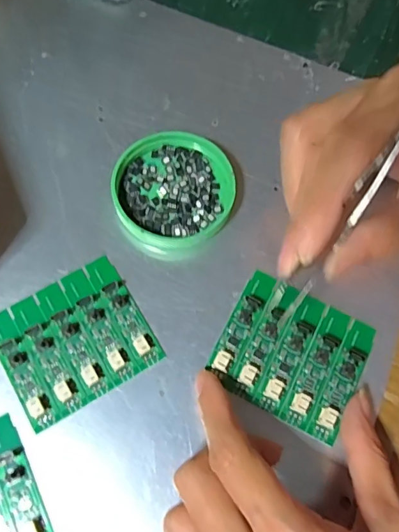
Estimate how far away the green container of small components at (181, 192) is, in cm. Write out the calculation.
Opposite edges: (110, 191), (237, 191)
Real size: about 6.8 cm
Apparent size = 237 - 110 = 127 px
Focal length: about 470 px
Distance = focal length * real size / apparent size = 470 * 6.8 / 127 = 25.2 cm
